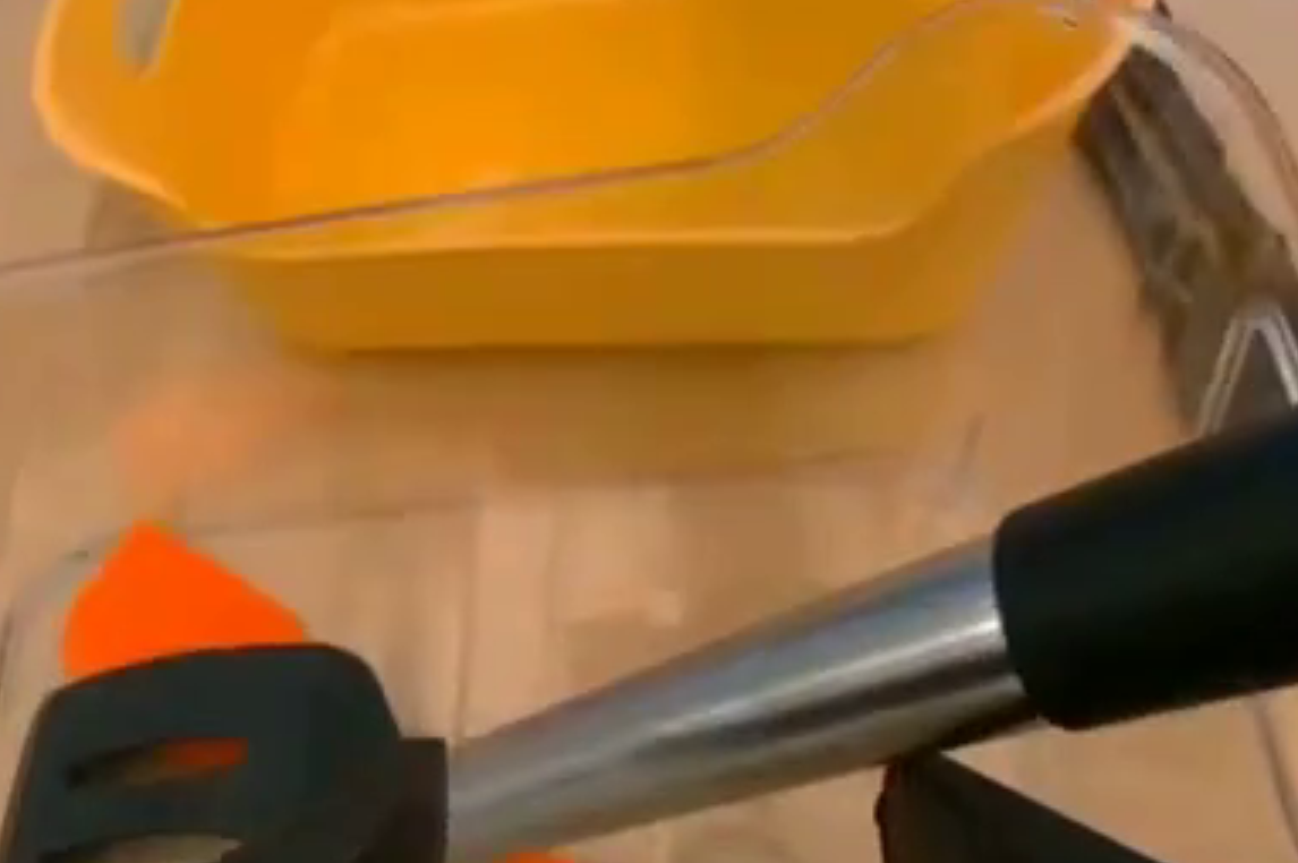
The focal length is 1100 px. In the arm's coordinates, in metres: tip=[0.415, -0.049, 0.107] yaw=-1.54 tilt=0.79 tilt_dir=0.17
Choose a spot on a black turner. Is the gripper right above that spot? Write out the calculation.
Black turner: at (195, 776)
Going straight down, the gripper lands at: (660, 797)
Error right in the image ≈ -0.097 m
Error up in the image ≈ 0.030 m
Image right, in the arm's axes = (cos(yaw), sin(yaw)) = (cos(-1.54), sin(-1.54)) = (0.031, -1.000)
Image up, in the arm's axes = (-sin(yaw), cos(yaw)) = (1.000, 0.031)
Move = error right × image right + error up × image up = -0.097 × (0.031, -1.000) + 0.030 × (1.000, 0.031) = (0.027, 0.098) m
New position = tip + move = (0.415, -0.049) + (0.027, 0.098) = (0.442, 0.049) m
Length of the move = √(0.027² + 0.098²) = 0.102 m
Lined up (within 0.02 m)? 0.102 ≥ 0.02, so no
